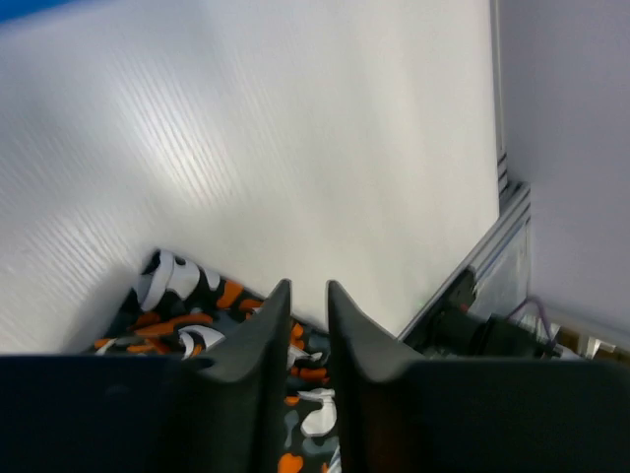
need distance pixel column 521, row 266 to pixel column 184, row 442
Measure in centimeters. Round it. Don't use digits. Eighty-two centimetres.
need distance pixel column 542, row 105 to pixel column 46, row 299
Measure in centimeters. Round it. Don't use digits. Sixty-six centimetres.
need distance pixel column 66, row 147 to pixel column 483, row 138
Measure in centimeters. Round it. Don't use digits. Forty-nine centimetres.
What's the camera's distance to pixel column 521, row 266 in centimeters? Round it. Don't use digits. Seventy-four centimetres.
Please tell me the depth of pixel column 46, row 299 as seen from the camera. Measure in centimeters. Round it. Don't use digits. Twenty-two centimetres.
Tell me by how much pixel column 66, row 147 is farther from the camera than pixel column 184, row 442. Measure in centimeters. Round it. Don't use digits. Eighteen centimetres.
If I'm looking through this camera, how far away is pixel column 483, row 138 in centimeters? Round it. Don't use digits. Fifty-two centimetres.
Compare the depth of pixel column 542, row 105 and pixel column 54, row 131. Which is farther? Pixel column 542, row 105.
